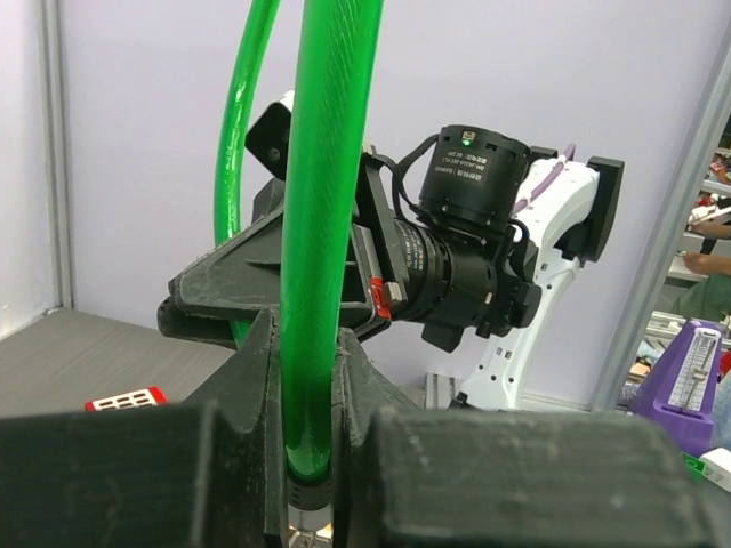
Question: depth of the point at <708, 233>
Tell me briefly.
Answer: 87.1 cm or so.

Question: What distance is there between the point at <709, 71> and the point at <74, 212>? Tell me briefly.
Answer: Somewhere around 104.7 cm.

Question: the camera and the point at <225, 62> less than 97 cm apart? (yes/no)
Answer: yes

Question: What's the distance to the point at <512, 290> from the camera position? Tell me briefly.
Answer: The camera is 33.3 cm from the point at <512, 290>.

